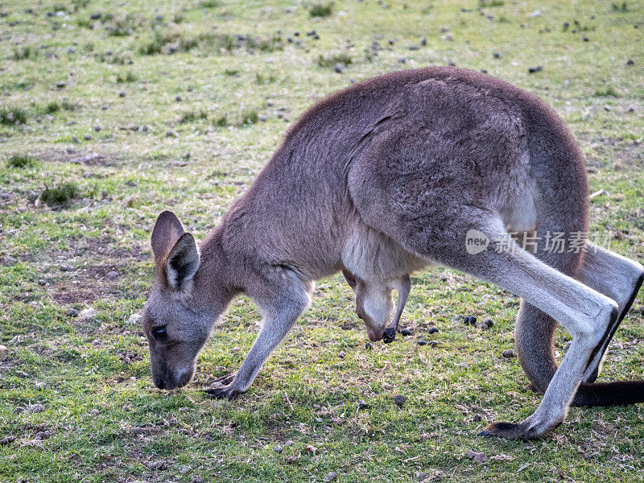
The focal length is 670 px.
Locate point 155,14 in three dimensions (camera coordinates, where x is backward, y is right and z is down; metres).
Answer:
(-13.07, -3.24, -4.44)

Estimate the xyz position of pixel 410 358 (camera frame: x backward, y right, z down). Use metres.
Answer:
(-4.57, 0.61, 0.80)

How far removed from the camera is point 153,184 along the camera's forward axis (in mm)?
6918

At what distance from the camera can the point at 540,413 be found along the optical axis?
11.6ft

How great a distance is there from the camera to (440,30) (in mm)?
12133

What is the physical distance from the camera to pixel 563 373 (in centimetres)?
347

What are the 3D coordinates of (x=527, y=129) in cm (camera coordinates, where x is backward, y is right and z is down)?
(-379, 116, -64)

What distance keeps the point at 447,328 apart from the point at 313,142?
1707 millimetres

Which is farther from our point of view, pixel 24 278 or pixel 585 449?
pixel 24 278

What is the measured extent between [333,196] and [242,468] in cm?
170

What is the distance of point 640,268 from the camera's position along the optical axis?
4.09 m

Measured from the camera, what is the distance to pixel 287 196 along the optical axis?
14.4ft

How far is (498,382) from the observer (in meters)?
4.23

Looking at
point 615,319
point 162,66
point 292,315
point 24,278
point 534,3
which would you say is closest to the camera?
point 615,319

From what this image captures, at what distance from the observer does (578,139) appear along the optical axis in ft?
25.5

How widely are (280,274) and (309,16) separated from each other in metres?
9.51

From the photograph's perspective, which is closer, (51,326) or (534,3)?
(51,326)

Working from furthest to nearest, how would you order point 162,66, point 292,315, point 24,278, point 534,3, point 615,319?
1. point 534,3
2. point 162,66
3. point 24,278
4. point 292,315
5. point 615,319

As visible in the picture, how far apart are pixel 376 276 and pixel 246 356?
1005 millimetres

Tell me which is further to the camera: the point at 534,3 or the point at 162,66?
the point at 534,3

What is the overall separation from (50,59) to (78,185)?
4.97 metres

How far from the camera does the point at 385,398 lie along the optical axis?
163 inches

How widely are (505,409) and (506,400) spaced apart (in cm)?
10
